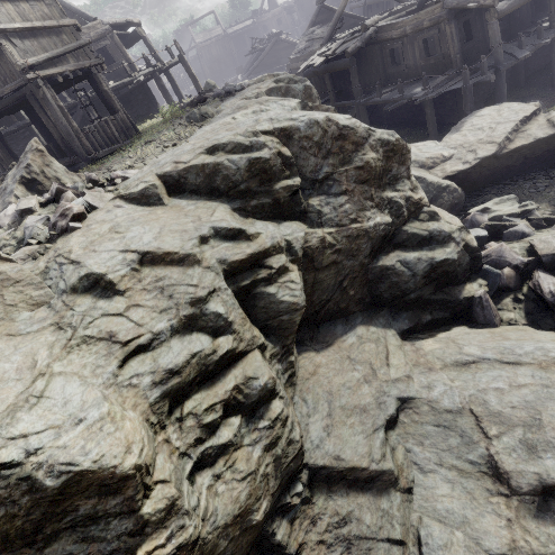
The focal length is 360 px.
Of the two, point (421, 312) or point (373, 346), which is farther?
point (421, 312)

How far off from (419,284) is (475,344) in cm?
172

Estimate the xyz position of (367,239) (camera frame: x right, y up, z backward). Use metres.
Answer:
(1.94, 0.81, -7.81)

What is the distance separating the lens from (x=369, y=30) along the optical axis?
69.2 feet

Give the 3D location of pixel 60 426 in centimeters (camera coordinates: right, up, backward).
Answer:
(-190, -130, -310)

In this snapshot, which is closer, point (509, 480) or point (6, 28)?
point (509, 480)

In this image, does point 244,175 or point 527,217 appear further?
point 527,217

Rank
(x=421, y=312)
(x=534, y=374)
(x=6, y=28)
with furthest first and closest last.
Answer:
1. (x=6, y=28)
2. (x=421, y=312)
3. (x=534, y=374)

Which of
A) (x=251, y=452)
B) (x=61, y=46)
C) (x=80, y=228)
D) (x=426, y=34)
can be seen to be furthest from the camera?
(x=426, y=34)

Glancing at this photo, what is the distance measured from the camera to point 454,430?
6079 mm

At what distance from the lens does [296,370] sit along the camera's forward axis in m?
6.29

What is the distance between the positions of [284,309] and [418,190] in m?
5.69

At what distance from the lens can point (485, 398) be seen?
20.5ft

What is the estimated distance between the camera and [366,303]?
8.48m

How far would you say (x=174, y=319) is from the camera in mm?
4405

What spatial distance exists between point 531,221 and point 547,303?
3803 mm

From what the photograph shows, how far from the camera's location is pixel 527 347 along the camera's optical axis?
6.98m

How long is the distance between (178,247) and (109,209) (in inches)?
65.7

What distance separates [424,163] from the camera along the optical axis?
538 inches

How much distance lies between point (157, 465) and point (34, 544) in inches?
44.3

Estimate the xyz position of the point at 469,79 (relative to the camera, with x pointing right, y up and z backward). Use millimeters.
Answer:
(8450, 8777, -16106)

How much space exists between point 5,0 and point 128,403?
43.8 ft

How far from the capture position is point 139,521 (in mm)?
3302
